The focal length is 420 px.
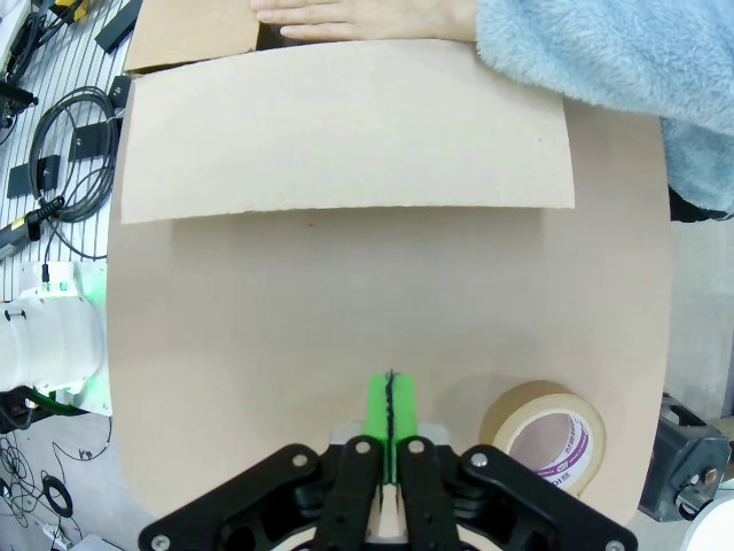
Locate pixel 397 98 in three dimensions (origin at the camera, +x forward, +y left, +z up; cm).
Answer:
(25.5, -2.0, 12.6)

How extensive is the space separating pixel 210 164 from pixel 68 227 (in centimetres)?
47.6

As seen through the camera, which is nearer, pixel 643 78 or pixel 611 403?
pixel 643 78

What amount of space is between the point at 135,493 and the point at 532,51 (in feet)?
1.867

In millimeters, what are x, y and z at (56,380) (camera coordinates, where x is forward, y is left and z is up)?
(456, 446, -136)

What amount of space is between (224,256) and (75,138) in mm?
446

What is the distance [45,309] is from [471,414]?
0.554m

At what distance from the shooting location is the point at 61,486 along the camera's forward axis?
1398 mm

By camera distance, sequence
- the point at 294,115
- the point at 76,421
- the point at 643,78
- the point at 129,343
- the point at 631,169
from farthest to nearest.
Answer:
the point at 76,421 > the point at 129,343 > the point at 631,169 > the point at 294,115 > the point at 643,78

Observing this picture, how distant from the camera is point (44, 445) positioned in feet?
4.571

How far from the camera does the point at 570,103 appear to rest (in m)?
0.348

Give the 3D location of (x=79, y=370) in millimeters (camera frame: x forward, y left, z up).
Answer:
(492, 426, -125)

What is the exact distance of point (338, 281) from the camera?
0.368m

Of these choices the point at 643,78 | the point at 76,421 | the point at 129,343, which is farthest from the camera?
the point at 76,421

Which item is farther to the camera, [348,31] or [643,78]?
[348,31]

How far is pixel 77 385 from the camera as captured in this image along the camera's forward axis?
1.696ft

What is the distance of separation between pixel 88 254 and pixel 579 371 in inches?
27.08

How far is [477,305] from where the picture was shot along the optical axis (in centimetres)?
35.9

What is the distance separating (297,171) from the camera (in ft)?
0.851

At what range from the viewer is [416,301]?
363mm

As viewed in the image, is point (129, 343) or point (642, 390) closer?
point (642, 390)

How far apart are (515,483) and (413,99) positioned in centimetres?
24.1

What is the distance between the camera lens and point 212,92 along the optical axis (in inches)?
10.52
